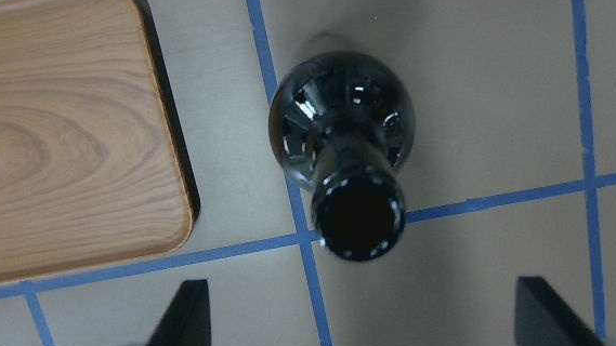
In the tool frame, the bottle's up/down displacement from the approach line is 3.3 cm up.
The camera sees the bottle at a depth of 20.8 cm.
